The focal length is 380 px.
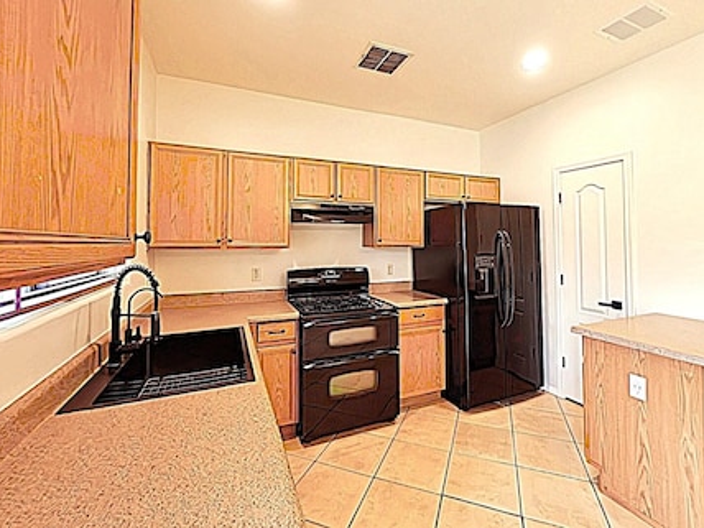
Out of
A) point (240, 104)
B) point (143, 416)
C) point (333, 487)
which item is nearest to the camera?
point (143, 416)

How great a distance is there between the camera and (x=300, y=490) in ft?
7.25

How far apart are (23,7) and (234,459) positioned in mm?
815

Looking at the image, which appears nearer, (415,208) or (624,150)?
(624,150)

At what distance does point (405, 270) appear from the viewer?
394 centimetres

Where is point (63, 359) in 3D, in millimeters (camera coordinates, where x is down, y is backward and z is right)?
(325, -1337, -978)

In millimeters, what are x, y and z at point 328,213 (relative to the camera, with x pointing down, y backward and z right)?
(-433, -3235, -194)

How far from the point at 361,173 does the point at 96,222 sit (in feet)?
9.14

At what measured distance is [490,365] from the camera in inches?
128

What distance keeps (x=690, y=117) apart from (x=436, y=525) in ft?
9.71

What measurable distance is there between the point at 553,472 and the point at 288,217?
8.31 feet

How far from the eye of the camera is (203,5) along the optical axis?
2.20 m

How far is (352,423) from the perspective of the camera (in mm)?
2852

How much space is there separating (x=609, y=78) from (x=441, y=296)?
2213mm

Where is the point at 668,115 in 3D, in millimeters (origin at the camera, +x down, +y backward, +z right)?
(-1027, -2532, 2200)

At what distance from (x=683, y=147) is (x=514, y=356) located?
2000 mm

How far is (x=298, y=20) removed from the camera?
2.34 meters

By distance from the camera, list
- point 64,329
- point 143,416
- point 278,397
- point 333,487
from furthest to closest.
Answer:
point 278,397 → point 333,487 → point 64,329 → point 143,416

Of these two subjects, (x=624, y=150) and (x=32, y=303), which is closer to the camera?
(x=32, y=303)

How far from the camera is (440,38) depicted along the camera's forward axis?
249 centimetres

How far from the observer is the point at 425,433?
283cm

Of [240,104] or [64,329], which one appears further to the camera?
[240,104]

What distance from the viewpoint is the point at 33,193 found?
494 millimetres
